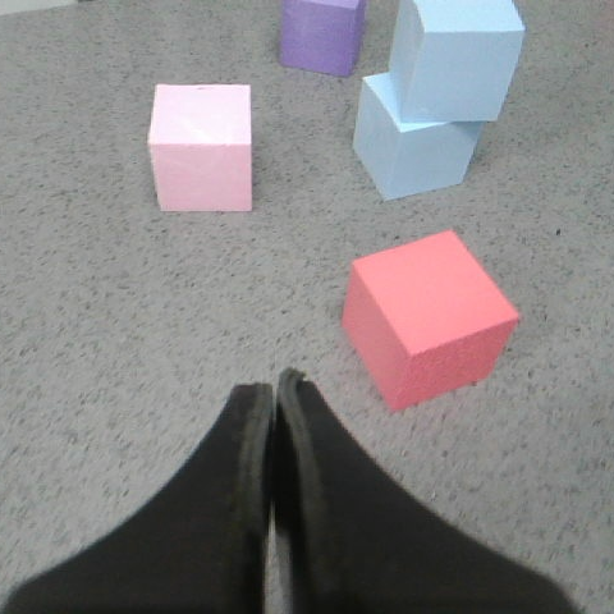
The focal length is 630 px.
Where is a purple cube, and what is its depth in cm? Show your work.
Pixel: (321, 31)
Edge pixels: (280, 38), (361, 38)
Size in pixels = 361 − 280 = 81 px
Real size ≈ 6.5 cm
Depth = focal length × real size ÷ size in pixels = 630 × 6.5 ÷ 81 = 50.6 cm
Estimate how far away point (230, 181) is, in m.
0.402
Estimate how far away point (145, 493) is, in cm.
30.7
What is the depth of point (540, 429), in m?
0.331
